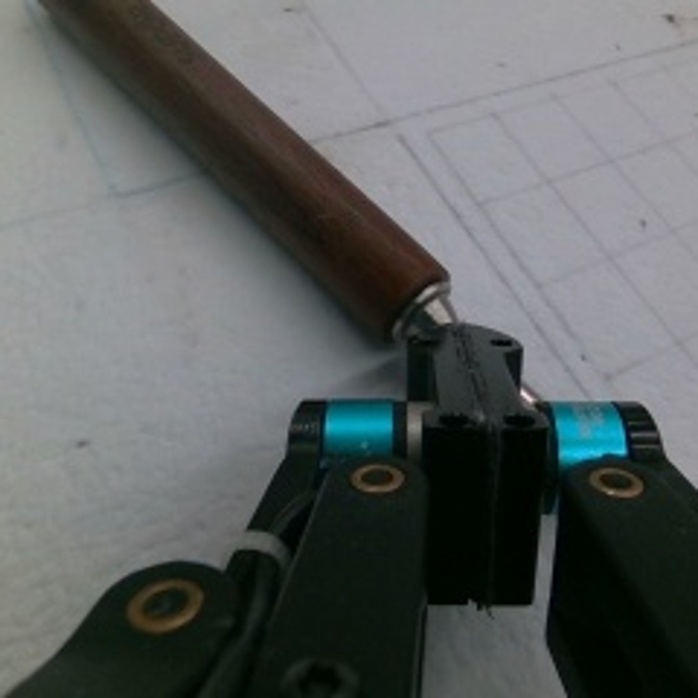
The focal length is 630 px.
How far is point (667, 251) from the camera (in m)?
0.143
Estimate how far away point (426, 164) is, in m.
0.146
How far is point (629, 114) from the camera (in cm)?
16.6
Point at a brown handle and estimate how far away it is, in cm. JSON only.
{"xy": [373, 269], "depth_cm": 9.8}
